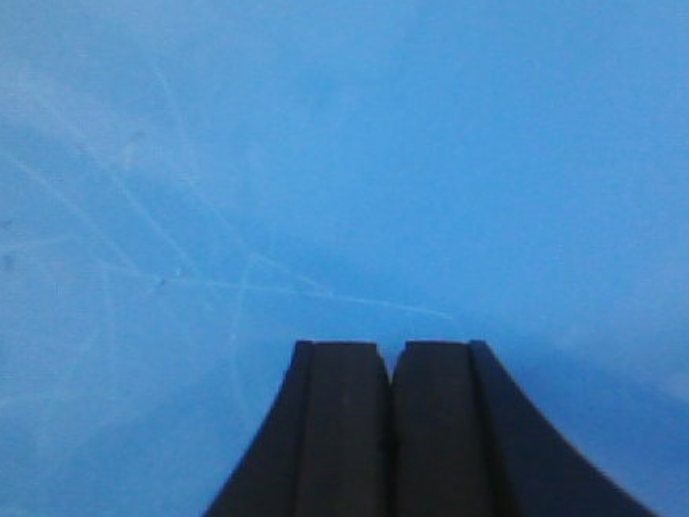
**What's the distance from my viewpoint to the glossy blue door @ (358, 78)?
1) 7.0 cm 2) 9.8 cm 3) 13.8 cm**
3

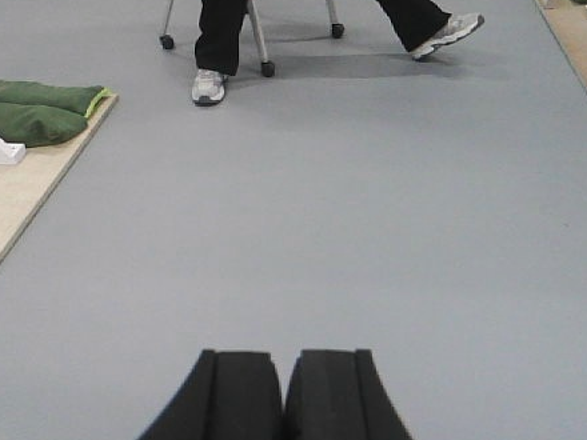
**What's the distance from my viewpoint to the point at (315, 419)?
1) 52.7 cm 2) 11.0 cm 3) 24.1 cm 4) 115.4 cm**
2

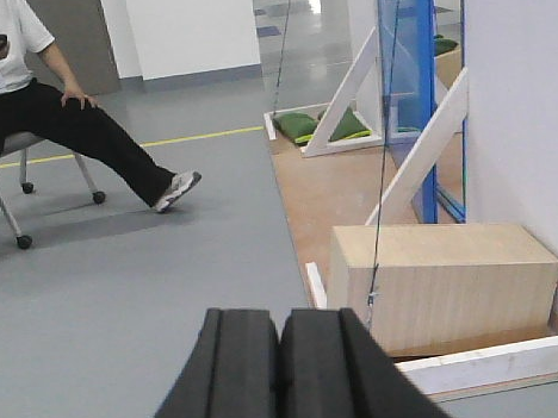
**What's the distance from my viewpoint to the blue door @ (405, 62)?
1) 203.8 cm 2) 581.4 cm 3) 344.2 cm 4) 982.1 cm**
1

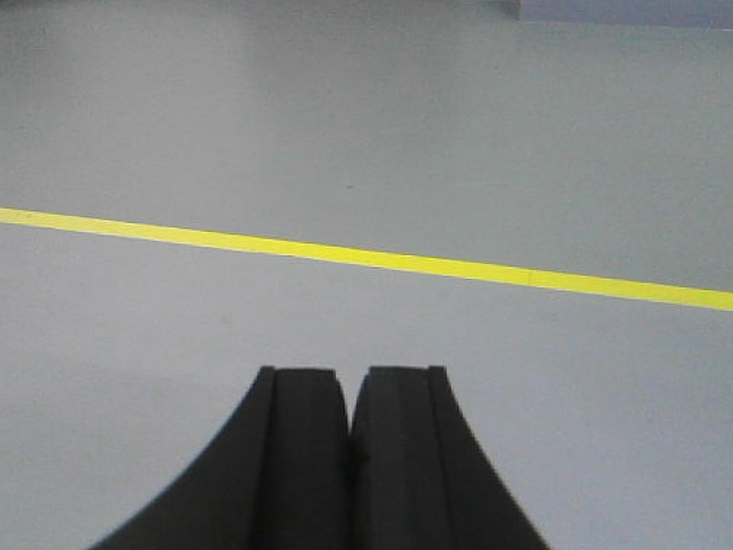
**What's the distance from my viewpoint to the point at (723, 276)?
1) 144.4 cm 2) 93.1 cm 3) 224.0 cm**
1

